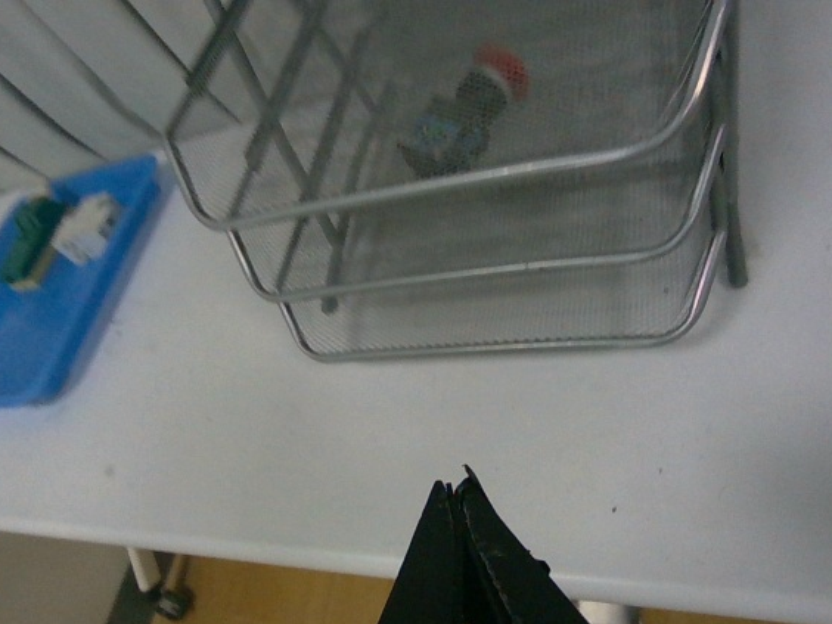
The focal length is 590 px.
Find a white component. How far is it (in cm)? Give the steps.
Location: (83, 232)
Edge pixels: (69, 260), (103, 193)
Size in pixels = sqrt((103 - 69)^2 + (260 - 193)^2) = 75 px
Real size: about 8.3 cm
Depth = focal length * real size / size in pixels = 590 * 8.3 / 75 = 65.3 cm
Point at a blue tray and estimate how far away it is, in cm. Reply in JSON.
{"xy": [2, 347], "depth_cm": 63.8}
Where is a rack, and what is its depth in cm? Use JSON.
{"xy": [404, 247], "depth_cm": 44.0}
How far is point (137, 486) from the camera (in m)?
0.443
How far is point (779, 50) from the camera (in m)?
0.385
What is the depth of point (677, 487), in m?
0.290
